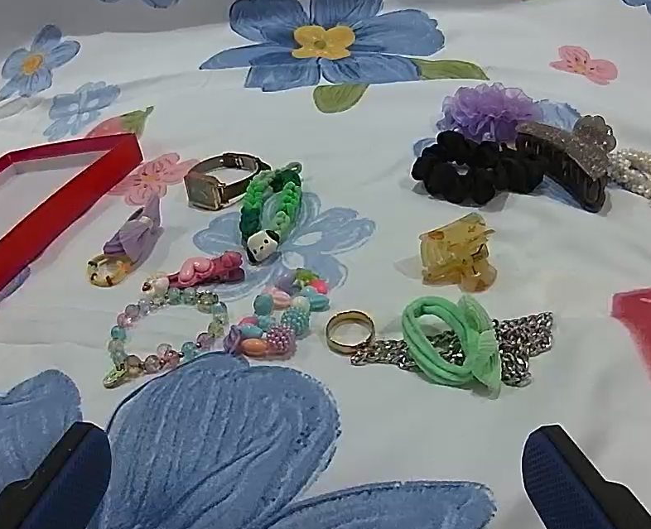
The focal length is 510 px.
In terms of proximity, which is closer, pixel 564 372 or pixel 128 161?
pixel 564 372

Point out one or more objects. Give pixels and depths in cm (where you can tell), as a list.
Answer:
- beaded bracelet [161, 331]
- shallow red box [71, 194]: 36.3 cm
- green woven bracelet [268, 209]
- gold ring [349, 331]
- black scrunchie [468, 170]: 32.8 cm
- green hair tie [447, 347]

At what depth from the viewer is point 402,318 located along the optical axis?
22.8 centimetres

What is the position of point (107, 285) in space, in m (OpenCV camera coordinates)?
(-0.133, 0.012, 0.293)

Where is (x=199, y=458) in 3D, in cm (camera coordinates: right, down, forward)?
(-4.8, 7.4, 18.2)

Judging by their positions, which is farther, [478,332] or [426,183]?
[426,183]

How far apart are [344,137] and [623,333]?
0.854ft

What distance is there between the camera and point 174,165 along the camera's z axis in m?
0.420

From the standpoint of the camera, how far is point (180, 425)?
19.6 cm

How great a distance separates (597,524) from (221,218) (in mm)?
297

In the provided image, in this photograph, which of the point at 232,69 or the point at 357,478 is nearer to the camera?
the point at 357,478

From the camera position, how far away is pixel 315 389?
0.694 feet

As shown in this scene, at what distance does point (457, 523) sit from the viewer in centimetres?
14.6

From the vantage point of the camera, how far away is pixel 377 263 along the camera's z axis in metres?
0.280

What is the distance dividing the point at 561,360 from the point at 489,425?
4.9 centimetres

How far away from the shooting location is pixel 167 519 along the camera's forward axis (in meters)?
0.157

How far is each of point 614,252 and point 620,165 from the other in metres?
0.108

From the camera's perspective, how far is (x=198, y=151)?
0.424m
